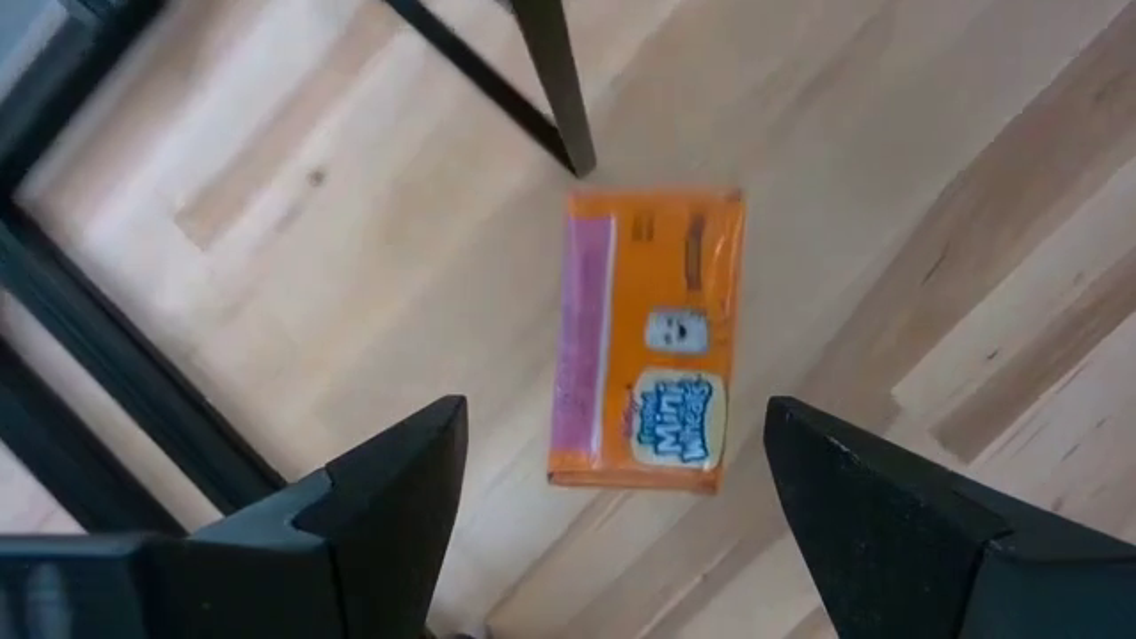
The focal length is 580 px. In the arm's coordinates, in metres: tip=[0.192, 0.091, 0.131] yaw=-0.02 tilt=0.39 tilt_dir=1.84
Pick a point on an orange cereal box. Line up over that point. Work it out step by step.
Orange cereal box: pixel (648, 338)
Going straight down, the gripper lands at: (627, 411)
Gap right in the picture ~ 0.005 m
Gap up in the picture ~ 0.017 m
Picture right, in the arm's axes = (cos(yaw), sin(yaw)) = (cos(-0.02), sin(-0.02)) = (1.000, -0.020)
Picture up, in the arm's axes = (-sin(yaw), cos(yaw)) = (0.020, 1.000)
Move = gap right * picture right + gap up * picture up = 0.005 * (1.000, -0.020) + 0.017 * (0.020, 1.000) = (0.005, 0.017) m
Target = tip + move = (0.192, 0.091) + (0.005, 0.017) = (0.197, 0.108) m
Distance to move = sqrt(0.005**2 + 0.017**2) = 0.018 m
Lined up before the move (within 0.02 m)? 0.018 < 0.02, so yes
